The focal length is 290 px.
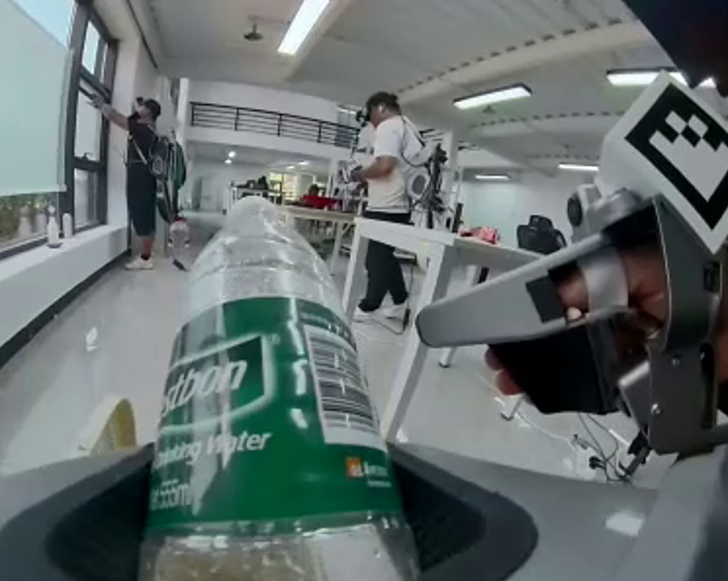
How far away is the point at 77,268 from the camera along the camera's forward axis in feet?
4.689

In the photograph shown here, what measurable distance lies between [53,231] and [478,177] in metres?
6.920

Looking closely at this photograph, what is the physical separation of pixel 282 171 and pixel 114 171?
3288 millimetres

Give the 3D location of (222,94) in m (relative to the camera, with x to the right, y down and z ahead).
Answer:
(-2.347, -3.673, 4.414)

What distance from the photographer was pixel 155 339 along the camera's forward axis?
1276 millimetres

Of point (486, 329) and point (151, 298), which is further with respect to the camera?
point (151, 298)

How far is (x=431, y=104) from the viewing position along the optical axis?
4635 millimetres

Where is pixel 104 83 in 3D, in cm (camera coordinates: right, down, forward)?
(-253.0, -232.6, 195.3)

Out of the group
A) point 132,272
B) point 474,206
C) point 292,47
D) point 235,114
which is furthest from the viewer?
point 474,206

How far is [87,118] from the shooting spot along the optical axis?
5.779ft

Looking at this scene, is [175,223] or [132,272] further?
[175,223]

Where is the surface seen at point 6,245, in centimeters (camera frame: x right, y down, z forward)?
(-206.7, -31.7, 91.9)

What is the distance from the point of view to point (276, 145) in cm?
497.1

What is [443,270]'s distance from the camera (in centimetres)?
89.5

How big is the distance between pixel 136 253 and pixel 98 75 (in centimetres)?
207.6

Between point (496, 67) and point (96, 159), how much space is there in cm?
462.8

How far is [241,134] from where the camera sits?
474.2 cm

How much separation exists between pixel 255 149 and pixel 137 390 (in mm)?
5186

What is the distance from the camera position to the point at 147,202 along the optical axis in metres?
2.186

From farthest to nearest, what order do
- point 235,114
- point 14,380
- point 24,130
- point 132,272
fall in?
point 235,114
point 132,272
point 24,130
point 14,380

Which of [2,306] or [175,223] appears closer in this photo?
[2,306]

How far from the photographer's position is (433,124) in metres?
5.081

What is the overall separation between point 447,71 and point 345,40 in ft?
4.769
